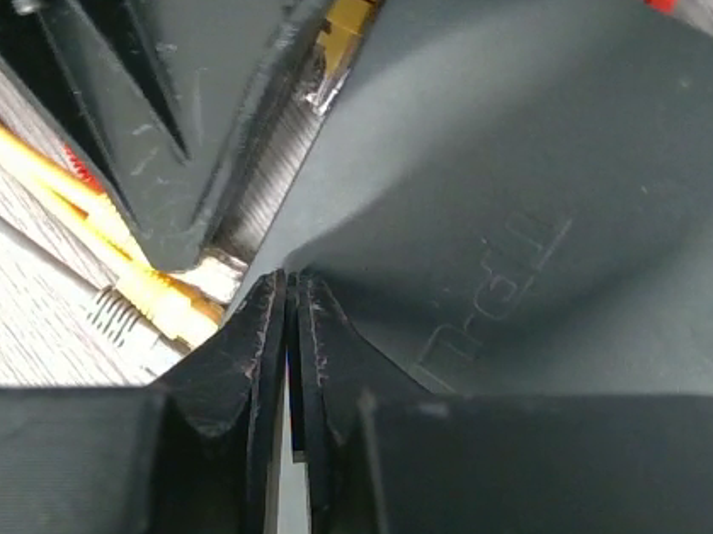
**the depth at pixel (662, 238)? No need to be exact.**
5 inches

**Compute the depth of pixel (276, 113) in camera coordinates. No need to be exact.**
6 inches

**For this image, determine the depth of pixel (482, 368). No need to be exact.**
6 inches

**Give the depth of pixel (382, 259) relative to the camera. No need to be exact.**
6 inches

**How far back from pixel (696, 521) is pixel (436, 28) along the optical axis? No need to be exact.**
4 inches

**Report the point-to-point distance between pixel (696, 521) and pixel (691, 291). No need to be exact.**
4 inches

